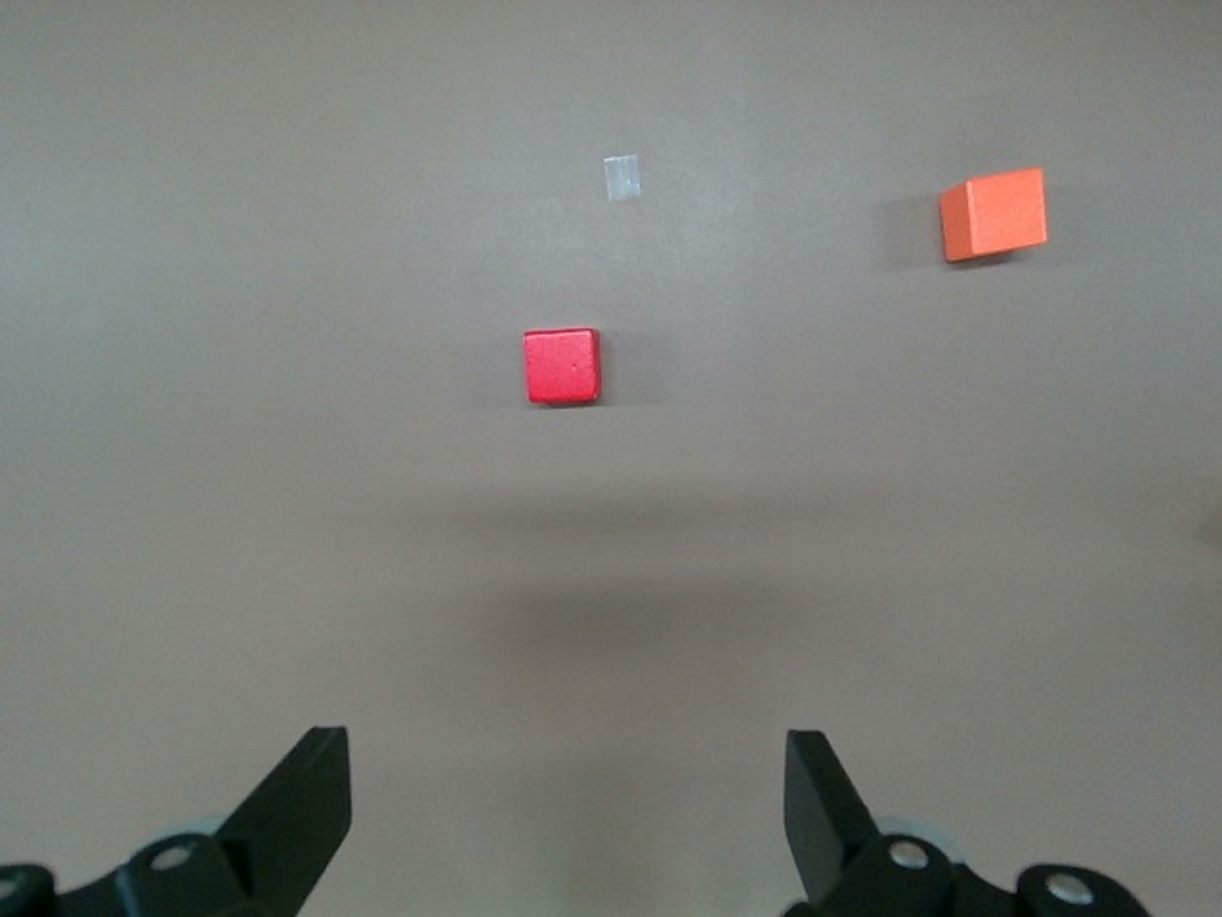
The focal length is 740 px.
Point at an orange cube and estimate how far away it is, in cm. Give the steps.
Position in the image: (995, 214)
Edges: (988, 177), (1000, 250)
Span in the image = √((1000 − 988)² + (250 − 177)²) = 74 px
True span ≈ 4.9 cm
Distance = focal length × true span / span in the image = 740 × 4.9 / 74 = 49.0 cm
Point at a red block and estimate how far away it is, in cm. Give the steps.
Position in the image: (562, 354)
Edges: (525, 368), (599, 364)
Span in the image = √((599 − 525)² + (368 − 364)²) = 74 px
True span ≈ 5.3 cm
Distance = focal length × true span / span in the image = 740 × 5.3 / 74 = 53.0 cm
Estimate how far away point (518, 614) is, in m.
0.60
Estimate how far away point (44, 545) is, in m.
0.61
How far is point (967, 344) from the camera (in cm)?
54.8
